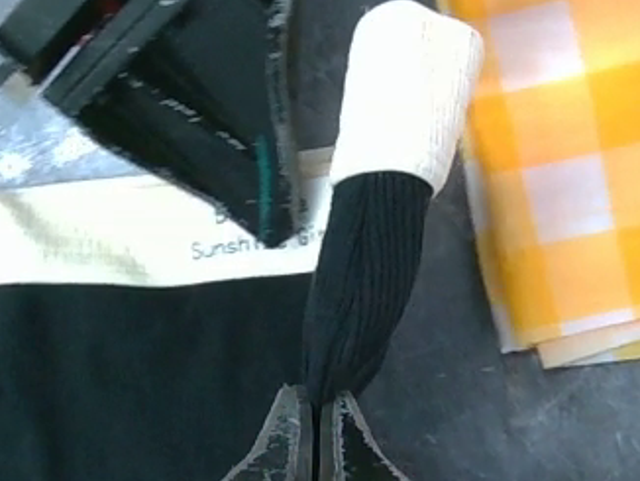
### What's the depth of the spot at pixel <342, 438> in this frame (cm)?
Looks like 11.4 centimeters.

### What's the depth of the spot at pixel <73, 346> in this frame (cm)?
Looks like 26.8 centimeters.

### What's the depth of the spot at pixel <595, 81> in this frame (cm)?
Looks like 25.0 centimeters.

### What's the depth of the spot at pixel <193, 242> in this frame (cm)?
Looks like 26.8 centimeters.

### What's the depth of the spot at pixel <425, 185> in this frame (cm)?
Looks like 13.3 centimeters.

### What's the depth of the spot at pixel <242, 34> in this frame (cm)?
Looks like 19.8 centimeters.

